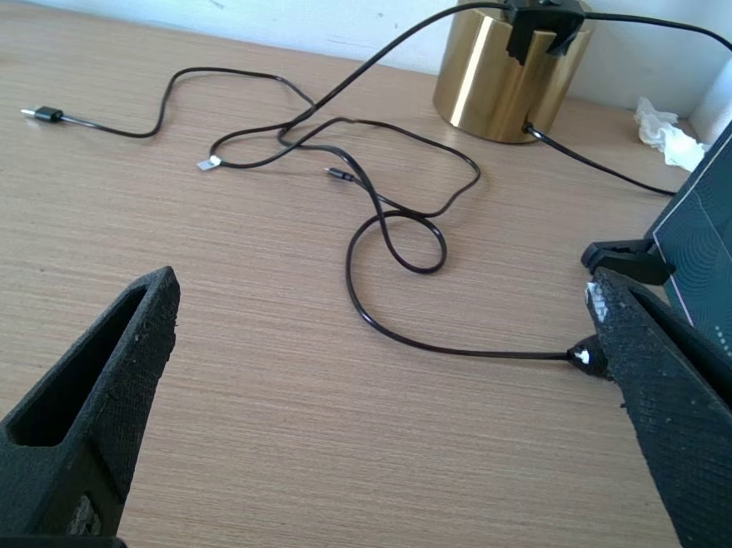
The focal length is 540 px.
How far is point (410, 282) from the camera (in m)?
0.382
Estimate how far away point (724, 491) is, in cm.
7.6
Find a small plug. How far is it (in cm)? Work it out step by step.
Position in the image: (42, 113)
Edge pixels: (21, 110), (62, 116)
Span in pixels = sqrt((62 - 21)**2 + (116 - 110)**2) = 41 px
Physical span ~ 3.4 cm
Distance = focal length * physical span / span in pixels = 540 * 3.4 / 41 = 44.8 cm
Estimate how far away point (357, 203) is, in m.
0.427
